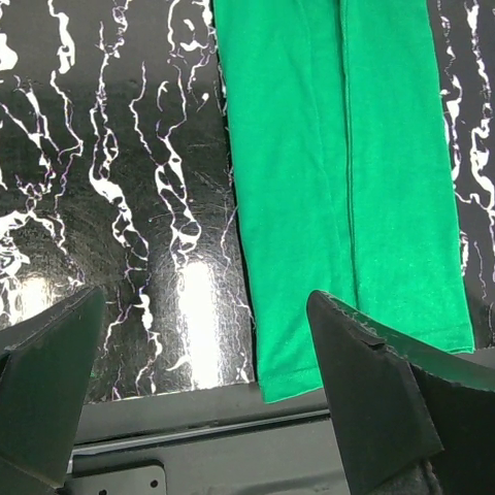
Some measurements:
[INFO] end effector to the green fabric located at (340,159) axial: 234 millimetres
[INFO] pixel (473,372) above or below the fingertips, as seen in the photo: below
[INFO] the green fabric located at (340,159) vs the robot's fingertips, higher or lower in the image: higher
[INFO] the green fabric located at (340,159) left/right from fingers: 124 millimetres to the right
